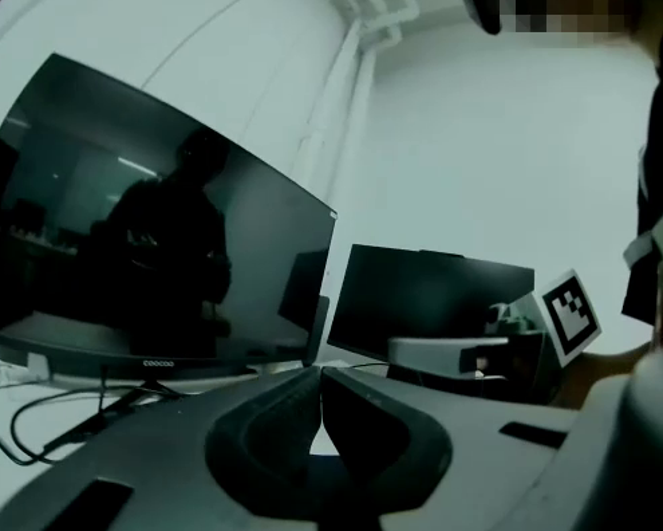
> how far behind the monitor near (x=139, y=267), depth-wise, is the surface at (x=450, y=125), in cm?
approximately 63.8 cm
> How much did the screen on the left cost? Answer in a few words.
Can't tell from the photo.
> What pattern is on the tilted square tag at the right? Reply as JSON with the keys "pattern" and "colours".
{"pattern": "blocky square marker code", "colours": ["black", "white"]}
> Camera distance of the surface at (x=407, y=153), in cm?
approximately 91.1 cm
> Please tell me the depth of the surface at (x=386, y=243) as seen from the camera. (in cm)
approximately 85.3 cm
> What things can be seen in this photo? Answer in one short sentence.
Two dark monitors, a black gripper, some black cables, a square marker tag, wall pipes and part of a person are in view.
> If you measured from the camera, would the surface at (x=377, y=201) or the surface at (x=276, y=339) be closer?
the surface at (x=276, y=339)
